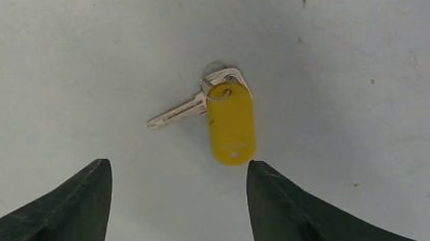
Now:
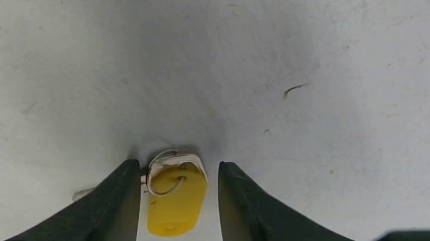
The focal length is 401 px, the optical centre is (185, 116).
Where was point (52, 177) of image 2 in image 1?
[139, 104]
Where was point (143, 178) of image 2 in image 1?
[208, 98]
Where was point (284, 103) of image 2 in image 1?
[306, 11]
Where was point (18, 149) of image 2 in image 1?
[113, 78]
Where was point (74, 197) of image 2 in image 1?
[157, 124]
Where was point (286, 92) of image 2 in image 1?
[304, 0]
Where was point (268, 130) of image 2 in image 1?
[300, 39]
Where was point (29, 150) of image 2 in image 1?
[121, 78]
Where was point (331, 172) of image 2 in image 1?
[372, 82]
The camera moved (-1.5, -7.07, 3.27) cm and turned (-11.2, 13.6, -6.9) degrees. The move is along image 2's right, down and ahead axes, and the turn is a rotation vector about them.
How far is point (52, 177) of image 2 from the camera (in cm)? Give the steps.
In image 1: (139, 104)
Lens distortion: small
Corrected for the turn = (139, 104) rotated by (11.2, -13.6, 6.9) degrees = (42, 9)
Parallax in y = 9 - 177 = -168 px
Pixels from centre = 9 - 116 = -107 px
Depth = (focal length × move down - pixels from centre × move ahead) / parallax = (401 × (-7.07) - (-107) × 3.27) / (-168) = (-2835.07 - (-349.89)) / (-168) = -2485.18 / (-168) = 14.8 cm
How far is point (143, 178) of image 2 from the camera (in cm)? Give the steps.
In image 1: (208, 98)
Lens distortion: small
Corrected for the turn = (208, 98) rotated by (11.2, -13.6, 6.9) degrees = (118, 14)
Parallax in y = 14 - 178 = -164 px
Pixels from centre = 14 - 116 = -102 px
Depth = (focal length × move down - pixels from centre × move ahead) / parallax = (401 × (-7.07) - (-102) × 3.27) / (-164) = (-2835.07 - (-333.54)) / (-164) = -2501.53 / (-164) = 15.3 cm
